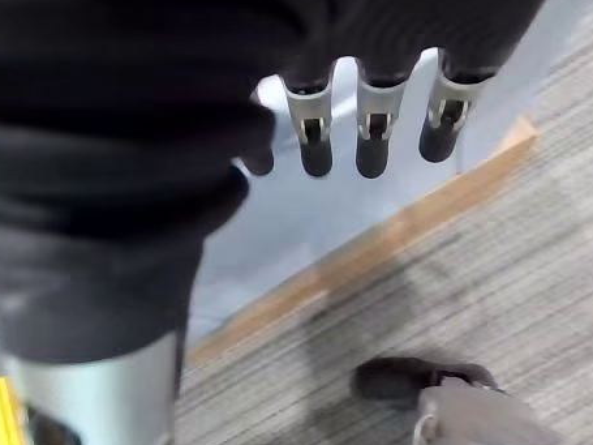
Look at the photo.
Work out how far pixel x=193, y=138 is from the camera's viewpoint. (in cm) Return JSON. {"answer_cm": 6}
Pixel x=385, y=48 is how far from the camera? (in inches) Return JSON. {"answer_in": 4}
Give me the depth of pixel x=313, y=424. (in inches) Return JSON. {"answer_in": 23}
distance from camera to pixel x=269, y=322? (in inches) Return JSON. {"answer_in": 25}
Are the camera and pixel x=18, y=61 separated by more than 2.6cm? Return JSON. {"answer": true}
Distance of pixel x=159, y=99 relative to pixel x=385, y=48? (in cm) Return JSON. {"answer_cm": 6}
